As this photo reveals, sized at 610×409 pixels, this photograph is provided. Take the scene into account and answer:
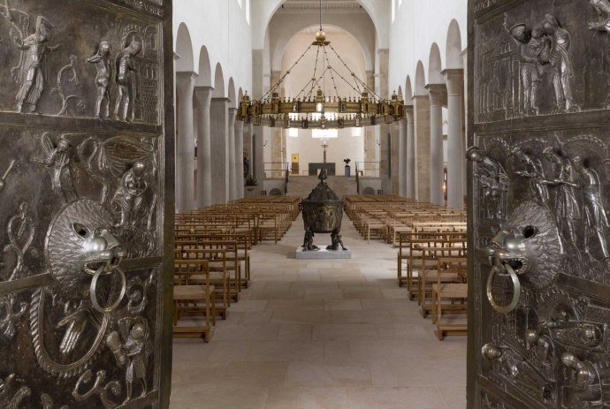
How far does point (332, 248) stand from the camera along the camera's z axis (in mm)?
12242

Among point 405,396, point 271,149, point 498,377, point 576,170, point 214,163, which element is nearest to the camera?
point 576,170

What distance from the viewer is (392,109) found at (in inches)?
737

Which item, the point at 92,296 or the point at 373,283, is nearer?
the point at 92,296

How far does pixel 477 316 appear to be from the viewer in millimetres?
3242

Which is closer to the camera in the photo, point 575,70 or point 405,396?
point 575,70

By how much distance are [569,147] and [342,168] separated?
45.6 m

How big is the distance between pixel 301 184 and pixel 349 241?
20485 mm

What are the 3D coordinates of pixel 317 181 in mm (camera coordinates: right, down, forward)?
(788, -1414, 35531)

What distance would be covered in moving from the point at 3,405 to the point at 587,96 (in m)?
2.70

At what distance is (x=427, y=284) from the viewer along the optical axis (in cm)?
913

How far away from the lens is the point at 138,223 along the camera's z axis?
3.01 m

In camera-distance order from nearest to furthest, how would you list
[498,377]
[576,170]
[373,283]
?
[576,170] < [498,377] < [373,283]

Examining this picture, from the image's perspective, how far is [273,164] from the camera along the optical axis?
40844 millimetres

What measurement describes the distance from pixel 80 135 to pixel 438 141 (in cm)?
2088

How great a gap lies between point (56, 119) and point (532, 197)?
7.23 ft

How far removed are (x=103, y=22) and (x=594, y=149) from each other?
2.27 metres

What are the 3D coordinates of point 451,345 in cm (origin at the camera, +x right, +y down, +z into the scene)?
(150, 145, 592)

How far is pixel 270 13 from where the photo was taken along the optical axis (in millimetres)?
32500

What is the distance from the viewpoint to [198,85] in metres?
22.1

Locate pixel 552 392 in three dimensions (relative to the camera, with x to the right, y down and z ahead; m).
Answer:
(1.13, 0.86, 2.65)

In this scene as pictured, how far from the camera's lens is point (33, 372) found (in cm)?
251
